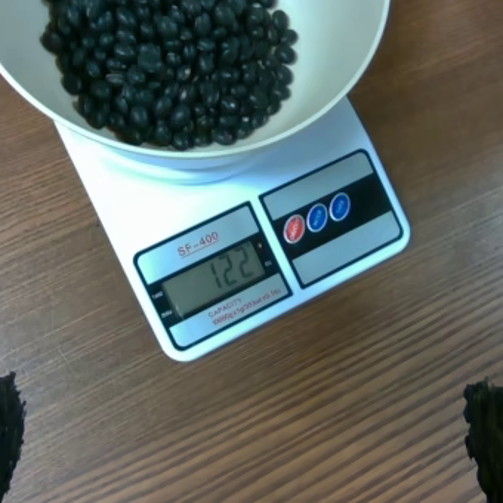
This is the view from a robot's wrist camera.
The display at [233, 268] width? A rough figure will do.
2 centimetres
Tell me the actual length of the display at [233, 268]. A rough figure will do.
5 centimetres
